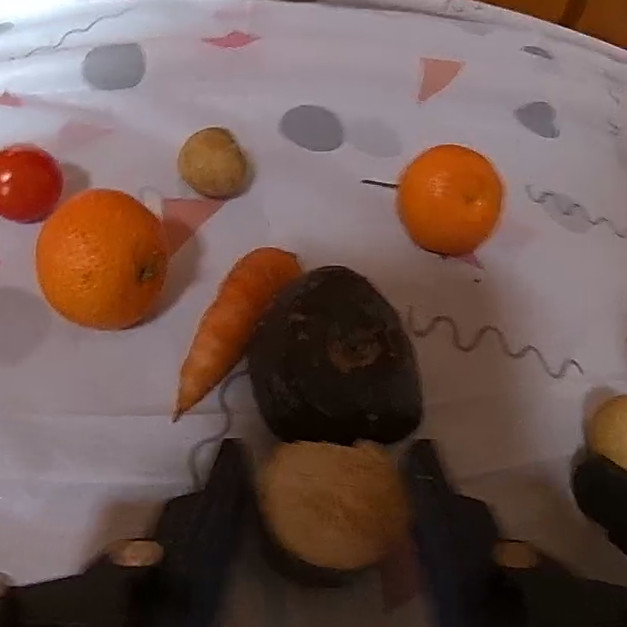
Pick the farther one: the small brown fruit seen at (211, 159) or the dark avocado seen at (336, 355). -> the small brown fruit
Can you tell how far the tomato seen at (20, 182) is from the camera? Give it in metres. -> about 0.151 m
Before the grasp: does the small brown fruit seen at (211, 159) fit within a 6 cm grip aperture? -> yes
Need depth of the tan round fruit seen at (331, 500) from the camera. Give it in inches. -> about 4.1 in
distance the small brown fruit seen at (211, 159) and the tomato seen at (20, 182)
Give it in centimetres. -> about 6.8 cm
